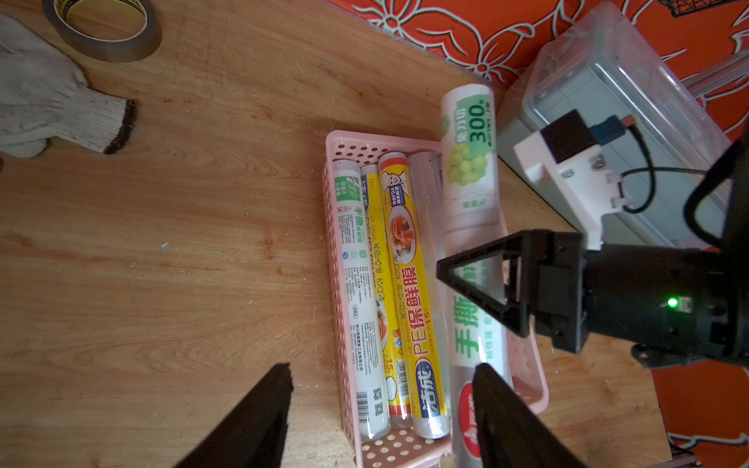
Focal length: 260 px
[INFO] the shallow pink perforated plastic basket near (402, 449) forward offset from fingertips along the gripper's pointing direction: 0.080 metres.
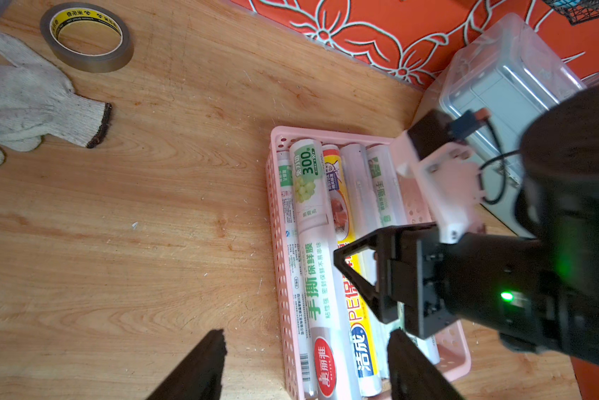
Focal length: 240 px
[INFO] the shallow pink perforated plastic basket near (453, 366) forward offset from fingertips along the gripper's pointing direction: 0.134 metres.
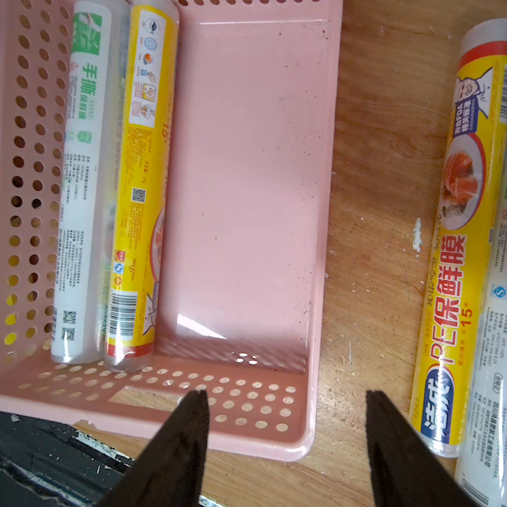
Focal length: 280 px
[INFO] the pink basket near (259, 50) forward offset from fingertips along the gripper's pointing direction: 0.255 metres.
